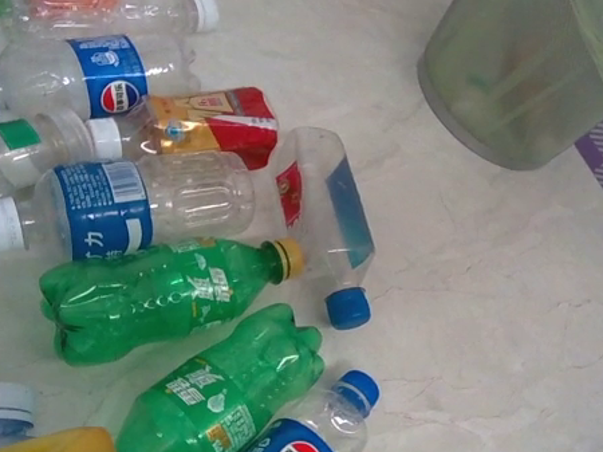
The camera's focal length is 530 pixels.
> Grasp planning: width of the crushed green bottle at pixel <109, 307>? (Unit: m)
0.055 metres
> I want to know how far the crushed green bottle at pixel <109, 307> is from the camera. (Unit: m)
0.287 metres
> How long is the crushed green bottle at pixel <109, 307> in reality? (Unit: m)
0.155 metres
